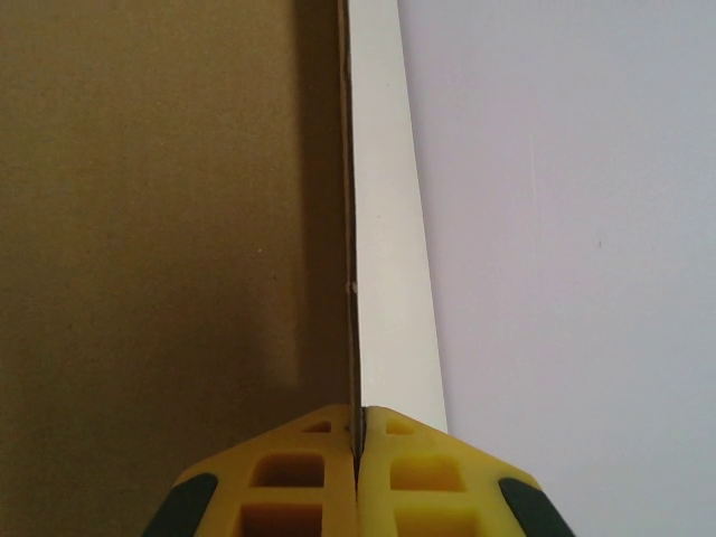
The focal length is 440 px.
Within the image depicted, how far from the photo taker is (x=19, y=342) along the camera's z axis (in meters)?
0.106

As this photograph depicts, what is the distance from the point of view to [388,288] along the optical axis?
406mm

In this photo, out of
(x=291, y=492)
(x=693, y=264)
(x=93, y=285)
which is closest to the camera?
(x=291, y=492)

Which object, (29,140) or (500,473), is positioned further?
(29,140)

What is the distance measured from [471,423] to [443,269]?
0.634 ft

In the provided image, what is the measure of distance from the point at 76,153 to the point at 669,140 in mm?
424

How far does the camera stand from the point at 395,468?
6.9cm

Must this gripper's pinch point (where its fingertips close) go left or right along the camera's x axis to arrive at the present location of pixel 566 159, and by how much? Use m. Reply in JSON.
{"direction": "right", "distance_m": 0.193}

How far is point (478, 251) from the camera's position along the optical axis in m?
0.476

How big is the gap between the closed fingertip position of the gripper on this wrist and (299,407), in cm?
2.7

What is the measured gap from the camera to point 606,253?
40.8cm

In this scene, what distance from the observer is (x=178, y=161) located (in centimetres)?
11.5

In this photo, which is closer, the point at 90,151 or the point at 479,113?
the point at 90,151

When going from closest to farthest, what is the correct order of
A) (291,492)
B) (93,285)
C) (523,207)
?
(291,492), (93,285), (523,207)

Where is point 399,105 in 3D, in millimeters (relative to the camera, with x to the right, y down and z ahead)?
(41, -167, 449)

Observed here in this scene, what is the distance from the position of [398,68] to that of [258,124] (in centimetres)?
37.8

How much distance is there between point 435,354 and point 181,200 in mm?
433

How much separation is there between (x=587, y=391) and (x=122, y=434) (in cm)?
45.6

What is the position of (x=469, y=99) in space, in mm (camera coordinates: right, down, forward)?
(111, -173, 444)

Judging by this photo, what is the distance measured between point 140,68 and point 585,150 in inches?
15.44

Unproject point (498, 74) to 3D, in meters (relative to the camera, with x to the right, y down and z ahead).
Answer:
(0.135, -0.190, 0.425)

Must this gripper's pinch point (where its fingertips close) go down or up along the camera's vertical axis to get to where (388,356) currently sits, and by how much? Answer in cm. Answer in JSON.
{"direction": "down", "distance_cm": 4.5}

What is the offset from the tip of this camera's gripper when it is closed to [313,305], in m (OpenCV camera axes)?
(-0.013, -0.026, 0.022)

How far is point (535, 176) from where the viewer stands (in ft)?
1.402

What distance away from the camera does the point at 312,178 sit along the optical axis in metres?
0.116

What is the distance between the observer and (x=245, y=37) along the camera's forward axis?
121 mm

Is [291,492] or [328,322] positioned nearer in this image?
[291,492]
